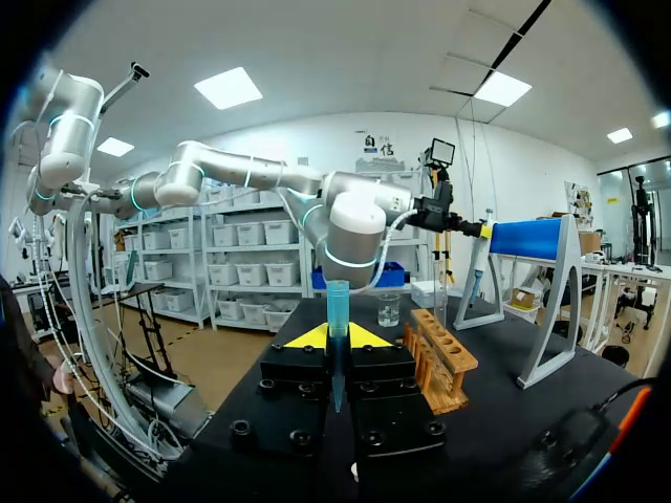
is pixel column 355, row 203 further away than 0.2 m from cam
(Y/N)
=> Y
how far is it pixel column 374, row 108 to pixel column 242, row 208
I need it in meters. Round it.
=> 2.01 m
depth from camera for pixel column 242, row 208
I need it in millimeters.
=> 2100 mm
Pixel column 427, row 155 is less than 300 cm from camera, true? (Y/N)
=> Y
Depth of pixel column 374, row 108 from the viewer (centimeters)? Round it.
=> 242 cm
